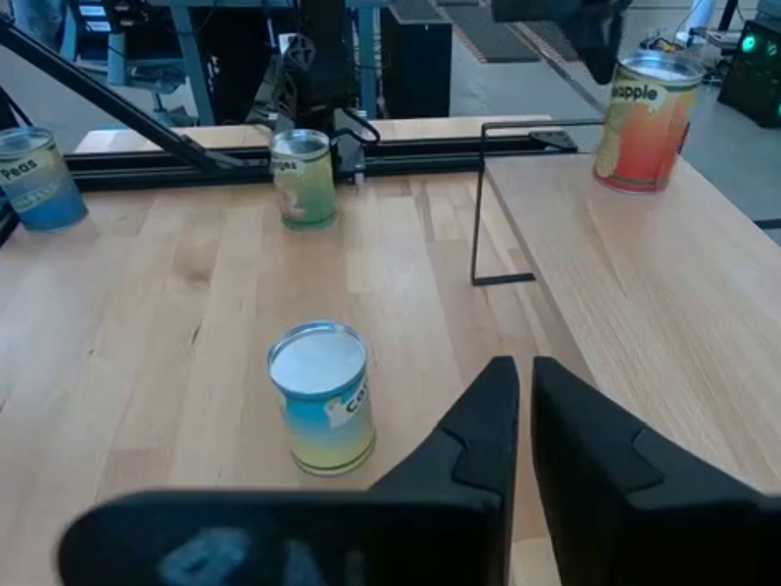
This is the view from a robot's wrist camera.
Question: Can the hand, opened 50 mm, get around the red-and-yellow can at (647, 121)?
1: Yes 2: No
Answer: 2

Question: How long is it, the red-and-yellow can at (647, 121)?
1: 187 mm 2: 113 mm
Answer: 2

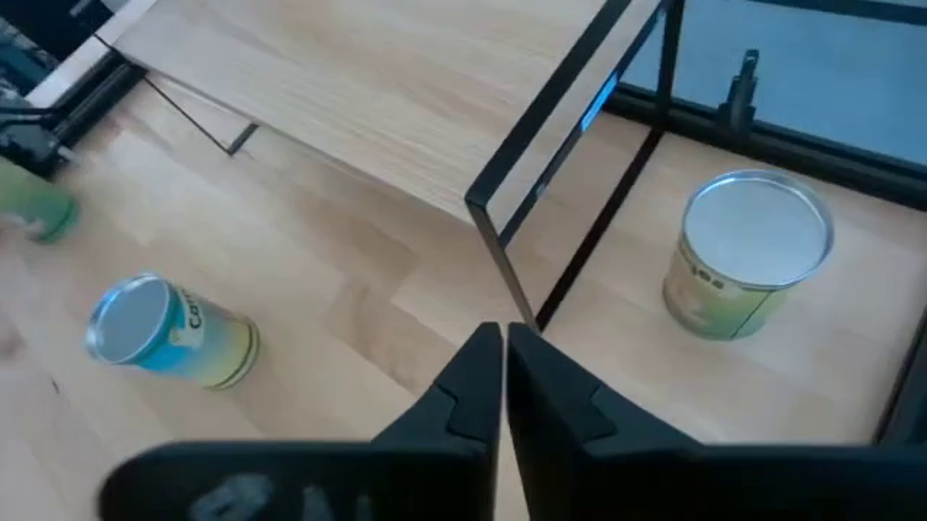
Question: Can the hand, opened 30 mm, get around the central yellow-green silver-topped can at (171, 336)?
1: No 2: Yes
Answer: 1

